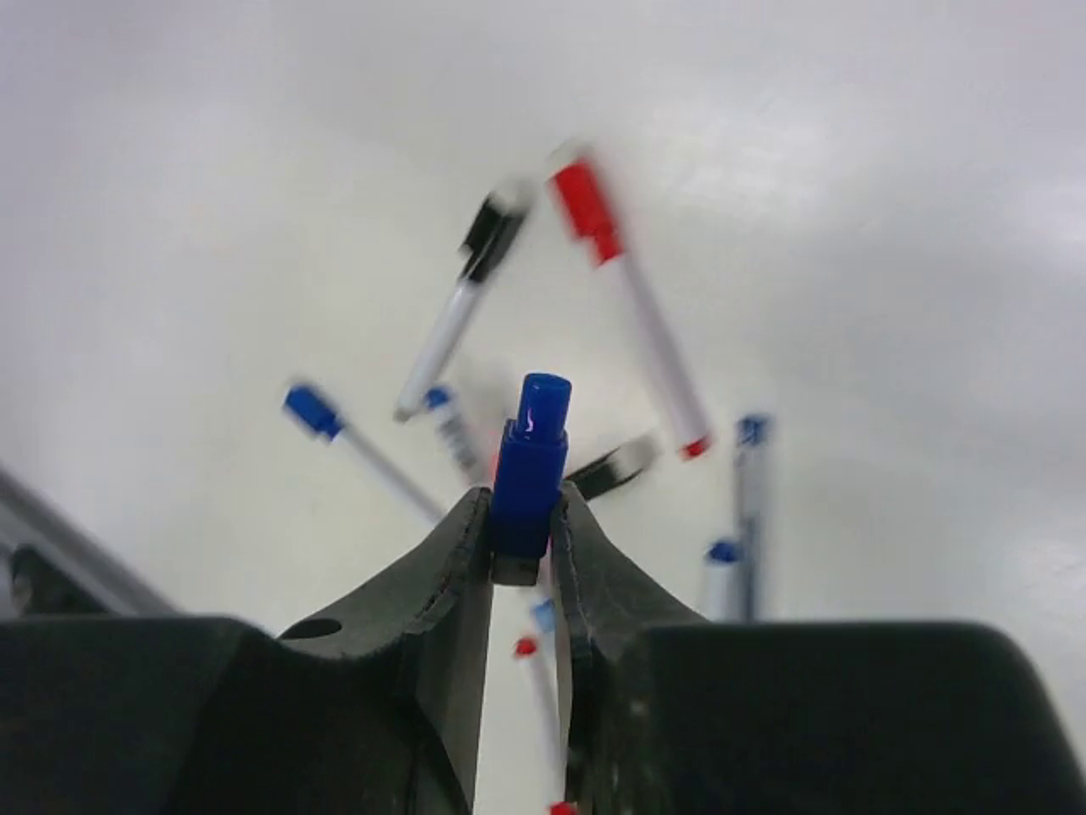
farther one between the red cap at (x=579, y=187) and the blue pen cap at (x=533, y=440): red cap
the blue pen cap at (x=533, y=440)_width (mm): 12
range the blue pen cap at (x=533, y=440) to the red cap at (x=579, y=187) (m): 0.12
